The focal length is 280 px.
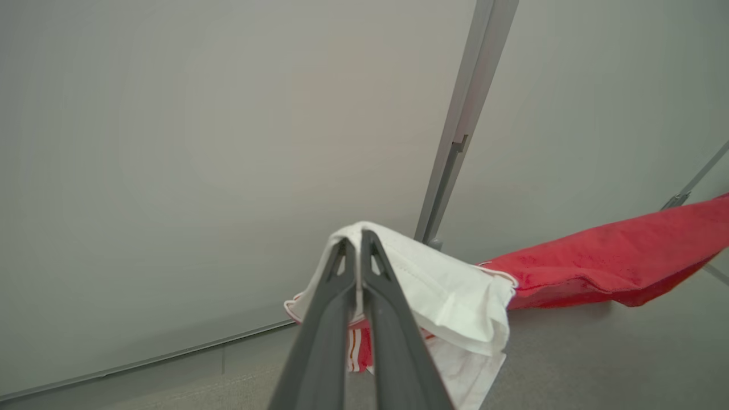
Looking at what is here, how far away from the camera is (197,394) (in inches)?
13.88

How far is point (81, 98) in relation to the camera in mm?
226

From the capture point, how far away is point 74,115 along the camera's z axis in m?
0.231

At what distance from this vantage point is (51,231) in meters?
0.278

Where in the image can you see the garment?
(455, 284)

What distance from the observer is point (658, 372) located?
358 mm
